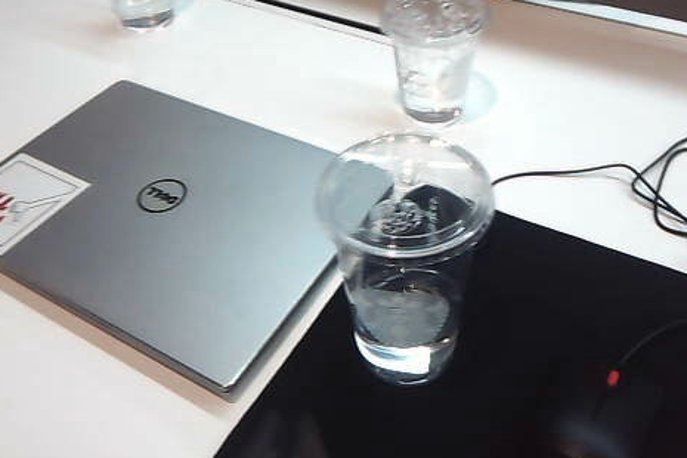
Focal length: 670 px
What lateral correction lines the TCP up with the cup at (405, 253)?
[A] 0.03 m to the right
[B] 0.03 m to the left

A

How far ahead of the fingertips, along the approach axis, is the cup at (405, 253)?
[A] 0.34 m
[B] 0.20 m

B

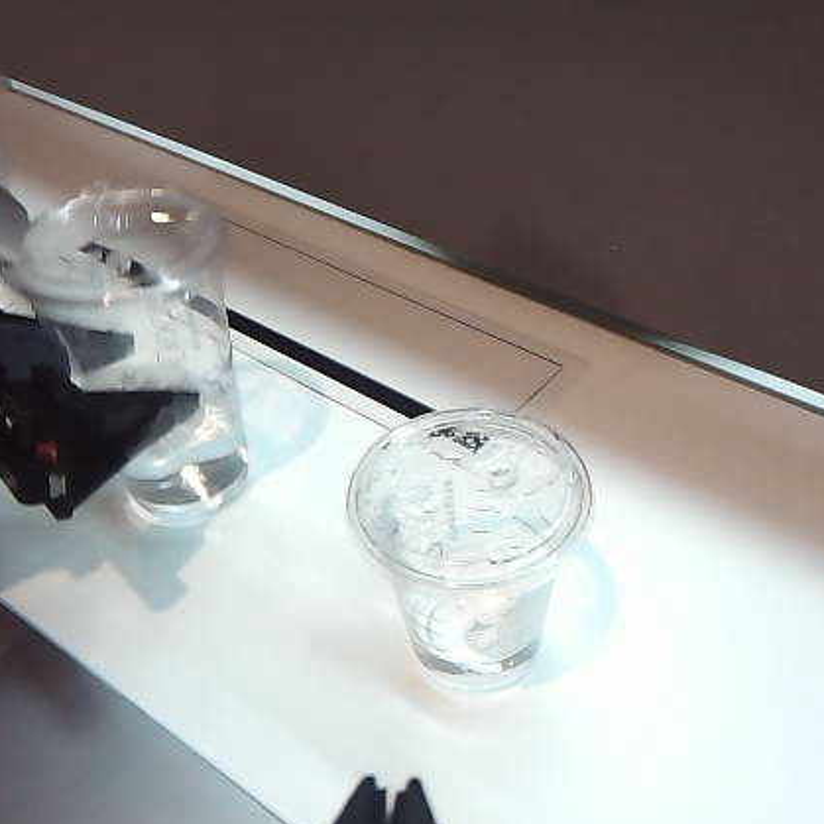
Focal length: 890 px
What lateral correction lines the TCP up with the cup at (164, 376)?
[A] 0.14 m to the left
[B] 0.14 m to the right

A

How far ahead of the fingertips, along the approach axis, is the cup at (164, 376)?
[A] 0.16 m
[B] 0.09 m
[C] 0.30 m

C

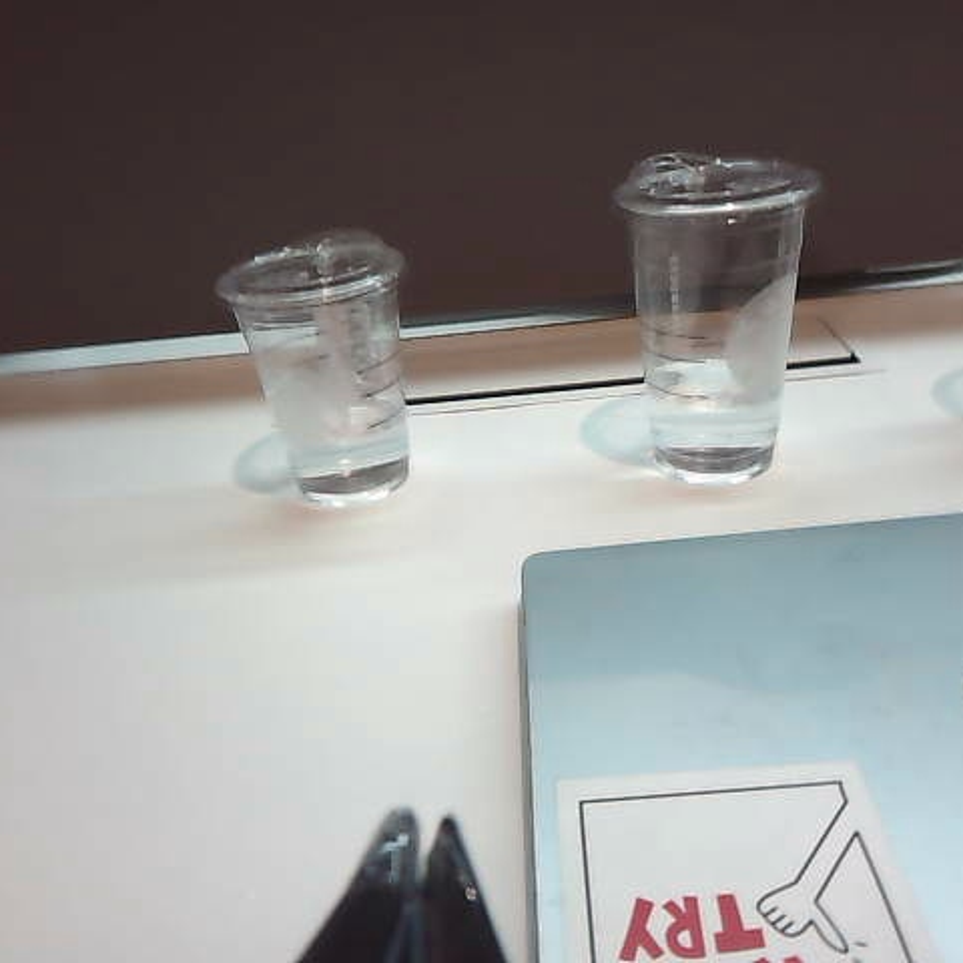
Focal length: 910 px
What lateral correction lines the TCP up with the coffee cup at (715, 324)?
[A] 0.10 m to the left
[B] 0.10 m to the right

B

How far ahead of the fingertips, along the approach axis, is the silver laptop at (817, 665)?
[A] 0.27 m
[B] 0.18 m

B

